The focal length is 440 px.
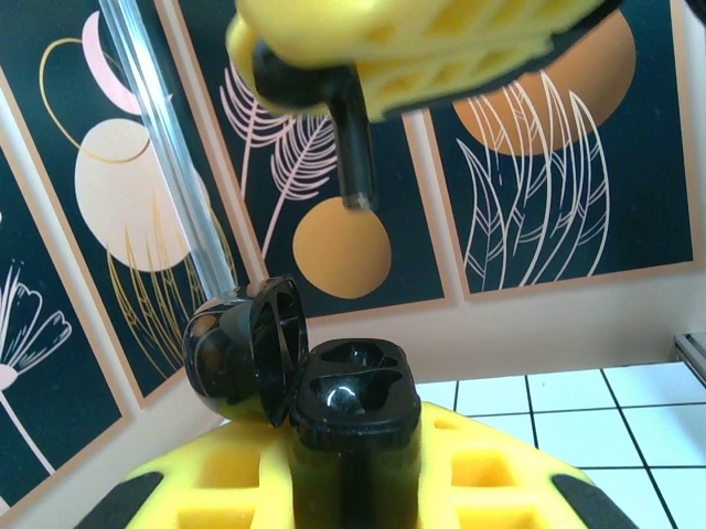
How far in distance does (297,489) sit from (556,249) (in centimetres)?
66.7

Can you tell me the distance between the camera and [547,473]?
6.4cm

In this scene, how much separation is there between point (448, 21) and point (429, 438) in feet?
0.225

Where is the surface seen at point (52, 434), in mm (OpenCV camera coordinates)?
(-358, 202, 518)

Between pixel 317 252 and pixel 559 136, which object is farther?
pixel 317 252

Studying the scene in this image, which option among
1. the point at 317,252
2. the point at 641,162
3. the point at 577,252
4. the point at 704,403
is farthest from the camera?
the point at 317,252

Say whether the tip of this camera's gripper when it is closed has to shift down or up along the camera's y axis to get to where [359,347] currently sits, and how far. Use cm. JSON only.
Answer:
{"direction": "up", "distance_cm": 1.8}

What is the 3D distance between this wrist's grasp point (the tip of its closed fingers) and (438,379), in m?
0.712

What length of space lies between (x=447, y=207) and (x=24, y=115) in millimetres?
592

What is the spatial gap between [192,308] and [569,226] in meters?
0.634

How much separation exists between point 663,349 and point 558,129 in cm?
36.5

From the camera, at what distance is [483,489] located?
62mm

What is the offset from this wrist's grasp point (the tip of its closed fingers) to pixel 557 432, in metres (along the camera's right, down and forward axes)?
(0.244, 0.163, 0.420)

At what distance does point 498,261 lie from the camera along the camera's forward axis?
0.682 metres

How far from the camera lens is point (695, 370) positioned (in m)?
0.552

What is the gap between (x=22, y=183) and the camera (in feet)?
1.763

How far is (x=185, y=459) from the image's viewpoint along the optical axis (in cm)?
6.9

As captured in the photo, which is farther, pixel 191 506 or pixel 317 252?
pixel 317 252

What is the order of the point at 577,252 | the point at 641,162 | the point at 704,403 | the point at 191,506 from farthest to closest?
the point at 577,252 → the point at 641,162 → the point at 704,403 → the point at 191,506

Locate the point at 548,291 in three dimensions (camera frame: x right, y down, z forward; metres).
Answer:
(0.306, 0.038, 0.672)

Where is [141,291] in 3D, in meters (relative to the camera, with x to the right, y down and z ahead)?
(-0.327, 0.038, 0.680)

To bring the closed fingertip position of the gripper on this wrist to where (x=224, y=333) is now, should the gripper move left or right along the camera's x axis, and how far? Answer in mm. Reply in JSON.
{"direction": "left", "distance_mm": 21}

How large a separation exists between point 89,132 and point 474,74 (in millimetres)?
704

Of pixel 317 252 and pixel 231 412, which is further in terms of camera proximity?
pixel 317 252

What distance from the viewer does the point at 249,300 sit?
0.076 meters

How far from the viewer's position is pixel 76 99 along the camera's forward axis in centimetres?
63.0

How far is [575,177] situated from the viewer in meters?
0.614
